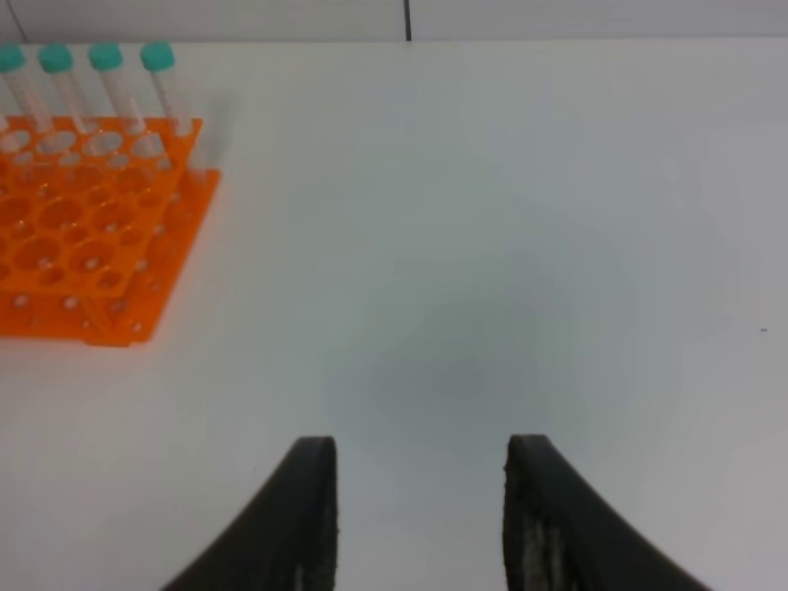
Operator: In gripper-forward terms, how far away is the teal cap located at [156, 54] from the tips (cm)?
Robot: Approximately 39.6 cm.
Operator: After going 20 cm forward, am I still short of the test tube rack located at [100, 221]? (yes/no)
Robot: Yes.
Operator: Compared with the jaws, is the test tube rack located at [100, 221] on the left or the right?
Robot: Left.
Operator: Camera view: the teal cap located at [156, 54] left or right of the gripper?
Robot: Left.
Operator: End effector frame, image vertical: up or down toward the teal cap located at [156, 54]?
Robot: Up.
